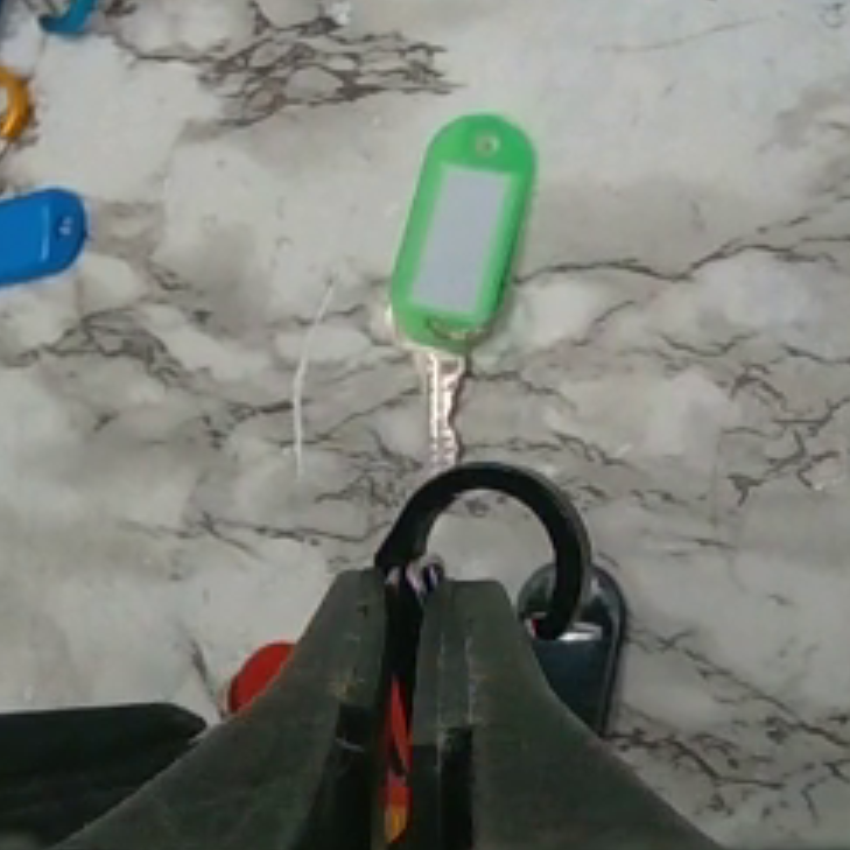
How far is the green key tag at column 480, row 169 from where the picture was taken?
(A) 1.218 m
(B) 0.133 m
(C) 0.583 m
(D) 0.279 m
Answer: (D)
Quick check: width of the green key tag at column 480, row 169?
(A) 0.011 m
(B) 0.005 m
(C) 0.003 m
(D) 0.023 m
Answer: (D)
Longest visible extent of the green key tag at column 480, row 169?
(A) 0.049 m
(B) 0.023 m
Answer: (A)
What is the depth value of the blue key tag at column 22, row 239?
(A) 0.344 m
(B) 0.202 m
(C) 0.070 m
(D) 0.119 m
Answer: (A)
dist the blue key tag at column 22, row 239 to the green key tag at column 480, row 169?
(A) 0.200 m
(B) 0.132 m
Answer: (B)
